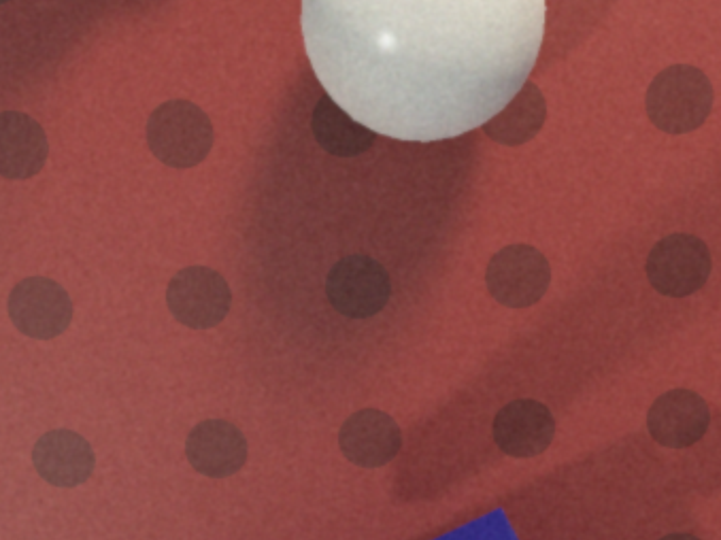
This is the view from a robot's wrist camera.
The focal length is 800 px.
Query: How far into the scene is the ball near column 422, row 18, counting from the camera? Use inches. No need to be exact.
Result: Approx. 5 inches.
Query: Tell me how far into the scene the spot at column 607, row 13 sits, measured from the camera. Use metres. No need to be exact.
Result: Approx. 0.16 metres.
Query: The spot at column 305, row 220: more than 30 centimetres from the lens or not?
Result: No.
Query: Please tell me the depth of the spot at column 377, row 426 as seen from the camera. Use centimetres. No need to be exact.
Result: Approx. 18 centimetres.
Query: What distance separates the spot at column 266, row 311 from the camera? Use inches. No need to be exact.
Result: Approx. 7 inches.
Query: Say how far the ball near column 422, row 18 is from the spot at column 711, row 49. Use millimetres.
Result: Approx. 74 millimetres.
